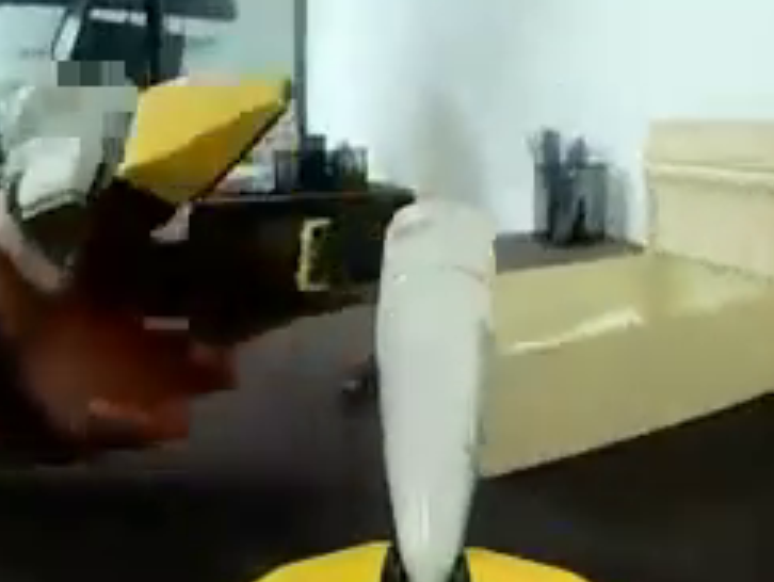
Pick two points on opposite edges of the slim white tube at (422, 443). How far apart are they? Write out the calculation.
True span: about 1.8 cm
Endpoints: (382, 442), (478, 446)
Span in pixels = sqrt((478 - 382)^2 + (446 - 442)^2) = 96 px
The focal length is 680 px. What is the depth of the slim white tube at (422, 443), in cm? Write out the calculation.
Depth = focal length * true span / span in pixels = 680 * 1.8 / 96 = 12.8 cm
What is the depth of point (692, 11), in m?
0.680
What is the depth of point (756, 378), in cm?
32.8
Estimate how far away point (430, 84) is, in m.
1.429
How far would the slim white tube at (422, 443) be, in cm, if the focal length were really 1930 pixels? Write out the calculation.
Depth = focal length * true span / span in pixels = 1930 * 1.8 / 96 = 36.2 cm
